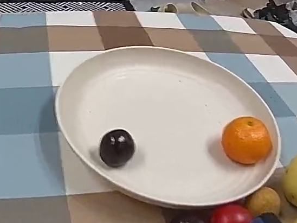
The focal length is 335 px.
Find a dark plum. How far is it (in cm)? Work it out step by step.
Location: (117, 148)
Endpoints: (103, 135), (128, 160)
Apparent size = √((128 − 103)² + (160 − 135)²) = 35 px
True size ≈ 2.7 cm
Depth = focal length × true size ÷ apparent size = 335 × 2.7 ÷ 35 = 25.8 cm
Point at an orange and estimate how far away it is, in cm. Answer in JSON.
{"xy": [247, 140], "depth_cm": 25.8}
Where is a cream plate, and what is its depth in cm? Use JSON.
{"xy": [171, 80], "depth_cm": 35.8}
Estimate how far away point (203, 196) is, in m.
0.25
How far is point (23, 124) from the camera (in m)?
0.29
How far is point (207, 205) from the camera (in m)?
0.21
